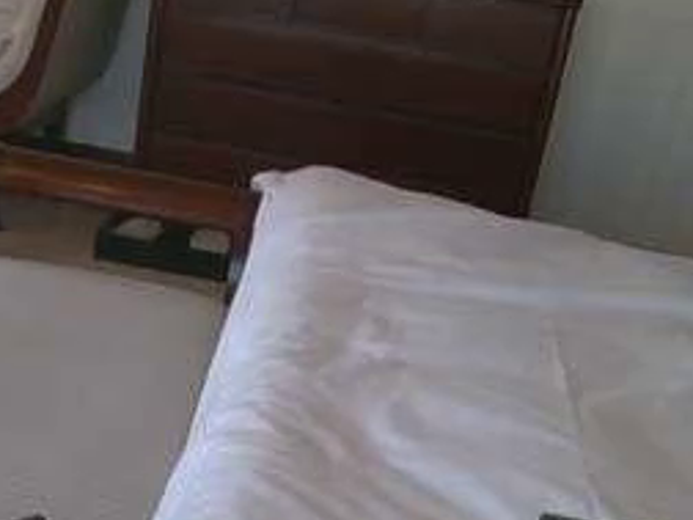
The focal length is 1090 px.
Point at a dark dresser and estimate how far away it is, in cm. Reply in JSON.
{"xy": [400, 67], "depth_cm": 300.8}
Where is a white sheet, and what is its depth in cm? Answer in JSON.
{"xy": [435, 372], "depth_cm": 104.9}
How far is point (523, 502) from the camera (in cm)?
83.8
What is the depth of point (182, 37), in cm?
306.0
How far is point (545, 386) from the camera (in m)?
1.03
